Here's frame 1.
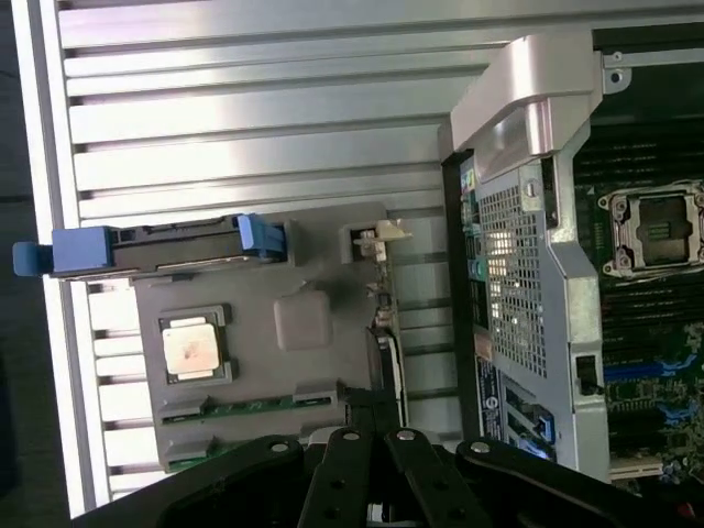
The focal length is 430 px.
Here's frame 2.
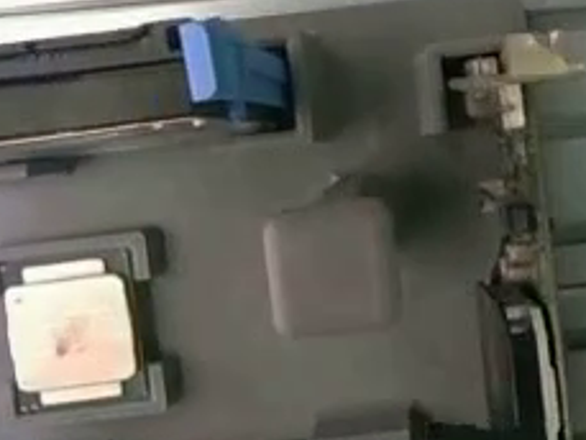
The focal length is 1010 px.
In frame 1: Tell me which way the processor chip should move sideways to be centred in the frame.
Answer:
right
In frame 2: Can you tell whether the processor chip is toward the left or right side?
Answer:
left
